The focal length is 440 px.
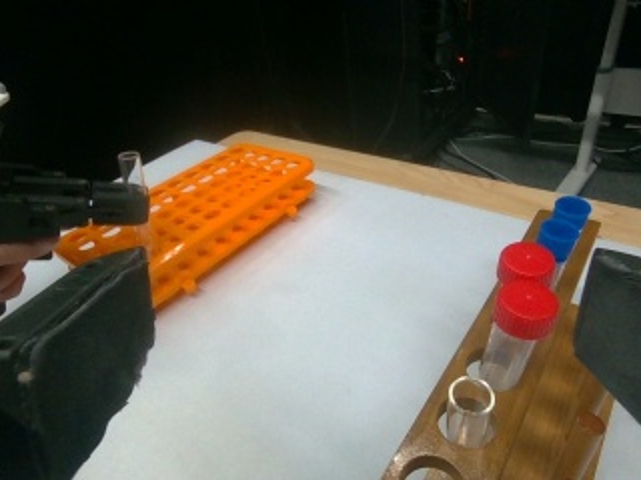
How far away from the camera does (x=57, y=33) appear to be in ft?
3.132

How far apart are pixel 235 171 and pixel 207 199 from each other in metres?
0.060

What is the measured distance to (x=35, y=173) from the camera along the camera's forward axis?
0.320 m

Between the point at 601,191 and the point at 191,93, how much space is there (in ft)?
4.685

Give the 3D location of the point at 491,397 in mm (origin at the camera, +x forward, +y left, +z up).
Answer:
(153, -60, -55)

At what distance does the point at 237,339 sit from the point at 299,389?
2.78 inches

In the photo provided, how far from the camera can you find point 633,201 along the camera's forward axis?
4.748 ft

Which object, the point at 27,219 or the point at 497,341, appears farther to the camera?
the point at 27,219

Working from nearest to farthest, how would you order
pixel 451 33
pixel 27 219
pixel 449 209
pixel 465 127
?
pixel 27 219, pixel 449 209, pixel 451 33, pixel 465 127

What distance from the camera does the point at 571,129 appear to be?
1.940 metres

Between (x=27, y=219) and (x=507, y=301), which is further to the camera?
(x=27, y=219)

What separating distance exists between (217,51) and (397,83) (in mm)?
636

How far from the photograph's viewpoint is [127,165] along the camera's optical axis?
0.319m

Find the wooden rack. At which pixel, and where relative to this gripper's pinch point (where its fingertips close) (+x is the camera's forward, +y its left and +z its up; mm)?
(535, 421), offset (57, -76, -64)

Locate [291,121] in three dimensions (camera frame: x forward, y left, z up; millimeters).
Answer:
(1751, 117, 480)

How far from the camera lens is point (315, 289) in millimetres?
371

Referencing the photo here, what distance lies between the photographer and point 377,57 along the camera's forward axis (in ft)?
5.010

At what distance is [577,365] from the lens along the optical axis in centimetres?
18.8
